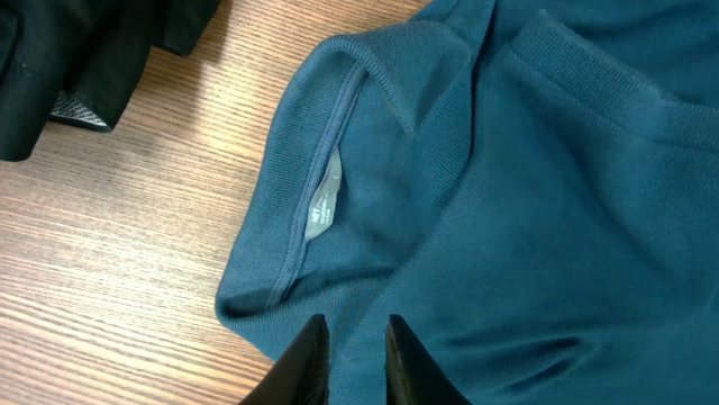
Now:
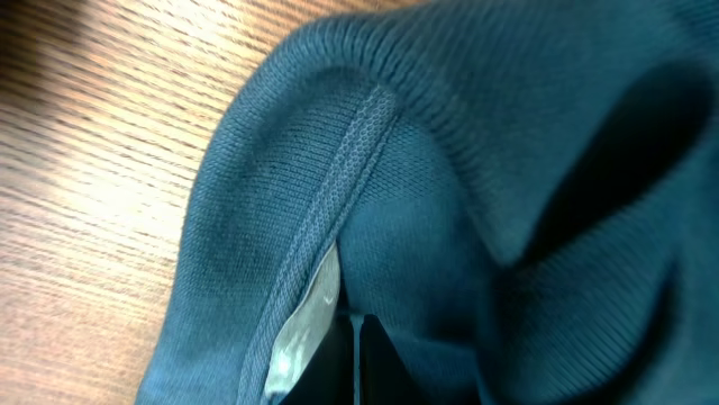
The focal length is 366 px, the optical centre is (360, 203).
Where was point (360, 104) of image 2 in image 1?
[345, 76]
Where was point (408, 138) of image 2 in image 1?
[368, 91]
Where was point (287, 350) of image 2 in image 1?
[316, 205]
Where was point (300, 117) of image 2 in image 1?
[321, 81]
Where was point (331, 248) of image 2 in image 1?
[336, 150]
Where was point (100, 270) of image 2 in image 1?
[213, 180]
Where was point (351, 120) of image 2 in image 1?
[341, 84]
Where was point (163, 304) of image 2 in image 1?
[246, 199]
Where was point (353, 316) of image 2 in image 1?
[349, 189]
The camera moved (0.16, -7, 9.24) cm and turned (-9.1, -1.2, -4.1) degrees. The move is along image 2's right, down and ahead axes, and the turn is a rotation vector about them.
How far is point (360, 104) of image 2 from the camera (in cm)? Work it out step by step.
Match in image 1: (345, 76)
Lens distortion: small
Corrected for the turn = (345, 76) rotated by (9.1, 1.2, 4.1) degrees = (364, 6)
Disparity in y = 6 − 104 = -98 px
Pixels from centre = 6 − 203 = -197 px
Depth = (focal length × move down − pixels from centre × move ahead) ÷ disparity = (366 × (-7) − (-197) × 9.24) ÷ (-98) = (-2562 − (-1820.28)) ÷ (-98) = -741.72 ÷ (-98) = 7.6 cm
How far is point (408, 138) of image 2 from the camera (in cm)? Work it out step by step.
Match in image 1: (368, 91)
Lens distortion: small
Corrected for the turn = (368, 91) rotated by (9.1, 1.2, 4.1) degrees = (387, 25)
Disparity in y = 25 − 138 = -113 px
Pixels from centre = 25 − 203 = -178 px
Depth = (focal length × move down − pixels from centre × move ahead) ÷ disparity = (366 × (-7) − (-178) × 9.24) ÷ (-113) = (-2562 − (-1644.72)) ÷ (-113) = -917.28 ÷ (-113) = 8.1 cm
